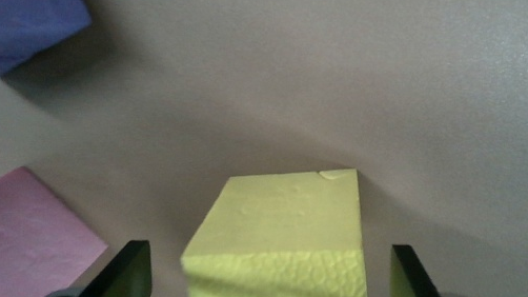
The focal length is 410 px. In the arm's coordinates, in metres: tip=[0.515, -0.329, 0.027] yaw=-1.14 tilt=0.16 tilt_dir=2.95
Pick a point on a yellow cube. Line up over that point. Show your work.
Yellow cube: pixel (278, 259)
Where the gripper would land: (271, 265)
Gap right in the picture ≈ 0.008 m
Gap up in the picture ≈ 0.024 m
Picture right, in the arm's axes = (cos(yaw), sin(yaw)) = (cos(-1.14), sin(-1.14)) = (0.418, -0.909)
Picture up, in the arm's axes = (-sin(yaw), cos(yaw)) = (0.909, 0.418)
Move = gap right · picture right + gap up · picture up = 0.008 · (0.418, -0.909) + 0.024 · (0.909, 0.418) = (0.025, 0.003) m
Target = tip + move = (0.515, -0.329) + (0.025, 0.003) = (0.540, -0.326) m
Length of the move = √(0.025² + 0.003²) = 0.025 m
Lined up before the move (within 0.02 m)? 0.025 ≥ 0.02, so no
